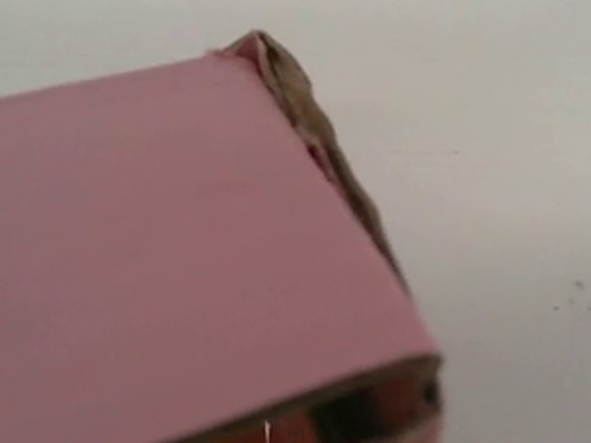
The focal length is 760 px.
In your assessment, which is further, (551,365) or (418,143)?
(418,143)

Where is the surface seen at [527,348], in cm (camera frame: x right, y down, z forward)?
(7.2, 4.0, 23.1)

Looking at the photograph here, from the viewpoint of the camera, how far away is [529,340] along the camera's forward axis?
0.232m

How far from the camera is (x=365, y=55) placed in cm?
28.6

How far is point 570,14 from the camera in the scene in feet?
1.038

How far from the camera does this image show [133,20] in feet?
0.914

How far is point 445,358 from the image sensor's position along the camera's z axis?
0.225 metres

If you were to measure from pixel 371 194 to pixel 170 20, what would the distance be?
97 mm

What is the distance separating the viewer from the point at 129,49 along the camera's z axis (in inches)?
10.68

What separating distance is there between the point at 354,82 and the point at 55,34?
103 millimetres

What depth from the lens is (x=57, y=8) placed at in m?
0.277

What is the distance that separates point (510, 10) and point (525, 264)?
4.71 inches

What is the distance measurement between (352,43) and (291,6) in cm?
2.7

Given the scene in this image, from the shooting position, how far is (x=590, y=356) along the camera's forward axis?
232 millimetres

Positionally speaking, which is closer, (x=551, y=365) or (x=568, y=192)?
(x=551, y=365)

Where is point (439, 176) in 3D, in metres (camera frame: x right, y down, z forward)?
(0.050, -0.015, 0.261)
